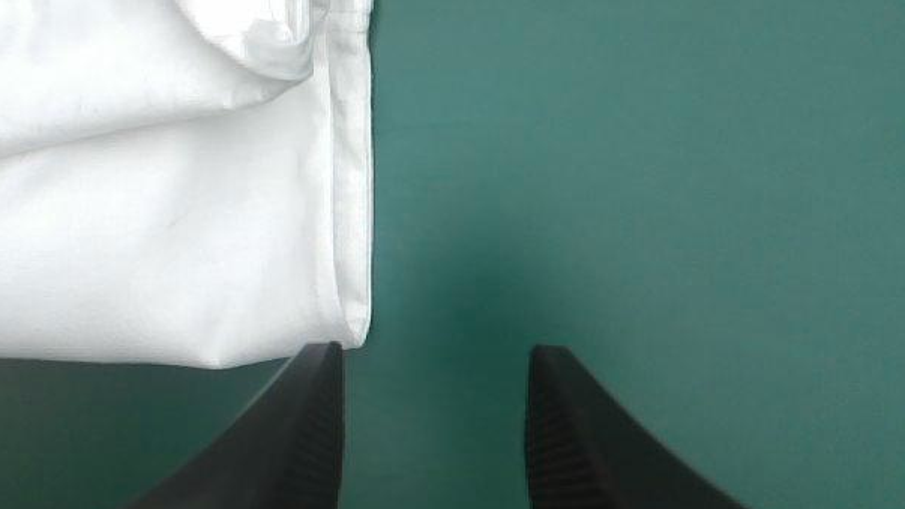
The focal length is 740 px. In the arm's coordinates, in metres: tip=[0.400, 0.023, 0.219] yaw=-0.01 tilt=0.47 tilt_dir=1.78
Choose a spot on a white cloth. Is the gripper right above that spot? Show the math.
White cloth: pixel (159, 95)
Where the gripper would land: (471, 332)
Error right in the picture ~ -0.096 m
Error up in the picture ~ 0.073 m
Picture right, in the arm's axes = (cos(yaw), sin(yaw)) = (cos(-0.01), sin(-0.01)) = (1.000, -0.010)
Picture up, in the arm's axes = (-sin(yaw), cos(yaw)) = (0.010, 1.000)
Move = error right * picture right + error up * picture up = -0.096 * (1.000, -0.010) + 0.073 * (0.010, 1.000) = (-0.095, 0.074) m
New position = tip + move = (0.400, 0.023) + (-0.095, 0.074) = (0.305, 0.097) m
Distance to move = sqrt((-0.095)**2 + 0.074**2) = 0.120 m
Lined up (within 0.02 m)? 0.120 >= 0.02, so no
